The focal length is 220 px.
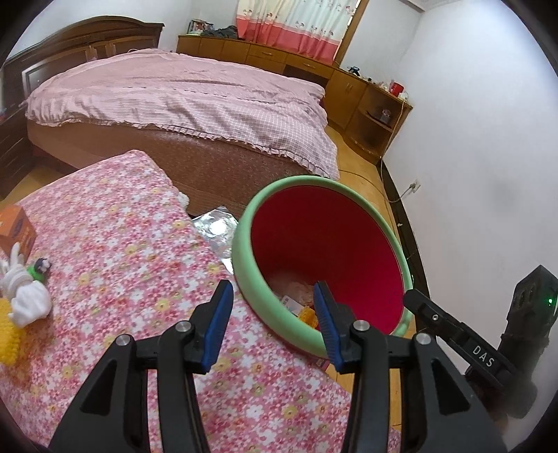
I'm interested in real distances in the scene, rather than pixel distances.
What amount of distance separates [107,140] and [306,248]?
0.820 m

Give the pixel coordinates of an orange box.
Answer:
(15, 229)

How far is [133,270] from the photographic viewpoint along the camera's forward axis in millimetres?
165

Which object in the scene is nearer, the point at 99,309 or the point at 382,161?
the point at 99,309

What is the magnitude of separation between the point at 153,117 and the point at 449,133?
1.706 m

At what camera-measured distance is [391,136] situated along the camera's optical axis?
1.801 meters

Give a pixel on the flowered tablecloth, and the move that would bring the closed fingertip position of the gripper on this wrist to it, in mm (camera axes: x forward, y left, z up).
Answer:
(114, 244), offset (42, 164, 20)

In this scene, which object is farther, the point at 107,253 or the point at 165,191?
the point at 165,191

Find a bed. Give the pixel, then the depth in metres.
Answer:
(174,93), 0.630 metres

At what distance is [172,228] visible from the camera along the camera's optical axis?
208 millimetres

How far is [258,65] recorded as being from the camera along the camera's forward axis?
85.91 inches

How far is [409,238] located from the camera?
1265 mm

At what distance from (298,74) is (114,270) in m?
2.935

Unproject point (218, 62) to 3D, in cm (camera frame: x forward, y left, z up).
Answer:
(148.7, 53.6, 156.0)

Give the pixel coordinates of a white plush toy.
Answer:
(25, 293)

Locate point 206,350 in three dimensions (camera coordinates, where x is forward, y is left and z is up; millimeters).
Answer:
(67, 26, -44)

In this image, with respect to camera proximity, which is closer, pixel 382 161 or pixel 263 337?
pixel 263 337

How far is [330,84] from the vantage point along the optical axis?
2180mm

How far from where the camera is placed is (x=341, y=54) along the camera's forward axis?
2135 millimetres

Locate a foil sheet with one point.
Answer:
(213,226)

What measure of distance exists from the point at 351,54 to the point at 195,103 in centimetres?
282.8

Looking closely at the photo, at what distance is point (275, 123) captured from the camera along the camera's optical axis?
0.596 meters
